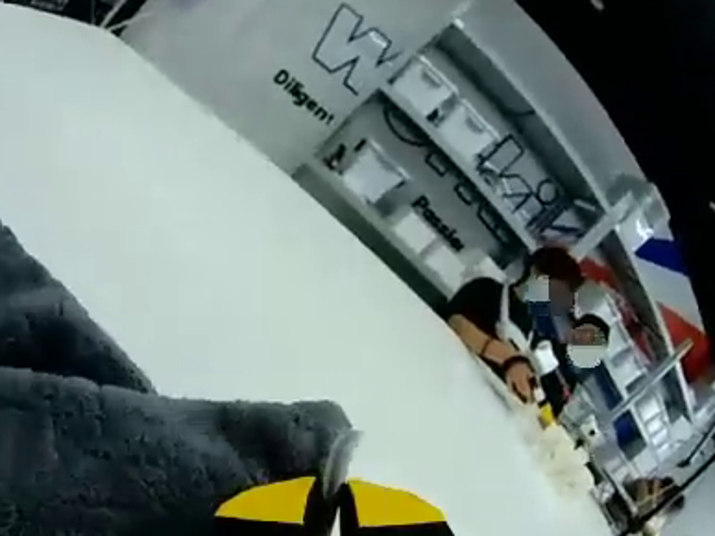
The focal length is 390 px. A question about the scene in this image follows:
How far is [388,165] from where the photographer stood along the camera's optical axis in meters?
2.151

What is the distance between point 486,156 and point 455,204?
420 mm

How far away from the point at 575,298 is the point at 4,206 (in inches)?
62.02

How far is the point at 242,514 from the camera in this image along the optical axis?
0.255ft

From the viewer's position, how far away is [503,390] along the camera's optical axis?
1.068 m

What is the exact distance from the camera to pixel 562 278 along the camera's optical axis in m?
1.306

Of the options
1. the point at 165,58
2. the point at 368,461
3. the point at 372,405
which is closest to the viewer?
the point at 368,461

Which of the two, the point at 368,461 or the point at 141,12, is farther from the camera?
the point at 141,12

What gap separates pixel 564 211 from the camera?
2667mm

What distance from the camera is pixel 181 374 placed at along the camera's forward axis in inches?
9.03

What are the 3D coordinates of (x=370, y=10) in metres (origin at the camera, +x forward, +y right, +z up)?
(2.244, 0.127, 1.759)

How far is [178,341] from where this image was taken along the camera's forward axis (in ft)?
0.818

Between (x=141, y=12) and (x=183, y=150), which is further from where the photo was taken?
(x=141, y=12)

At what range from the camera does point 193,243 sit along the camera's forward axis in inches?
14.40

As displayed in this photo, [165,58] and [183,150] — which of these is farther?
[165,58]

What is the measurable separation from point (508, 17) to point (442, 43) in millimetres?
689

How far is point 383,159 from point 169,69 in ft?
5.372

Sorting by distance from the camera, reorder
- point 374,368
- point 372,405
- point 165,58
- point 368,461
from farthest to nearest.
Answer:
point 165,58, point 374,368, point 372,405, point 368,461

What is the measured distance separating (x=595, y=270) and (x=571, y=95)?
54.98 inches

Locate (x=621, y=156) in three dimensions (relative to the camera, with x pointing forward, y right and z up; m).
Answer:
(2.562, 2.154, 0.950)

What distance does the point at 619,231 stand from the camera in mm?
2116

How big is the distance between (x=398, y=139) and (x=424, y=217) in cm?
57.1

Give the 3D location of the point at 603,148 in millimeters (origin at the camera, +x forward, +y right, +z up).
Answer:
(2540, 1938, 971)
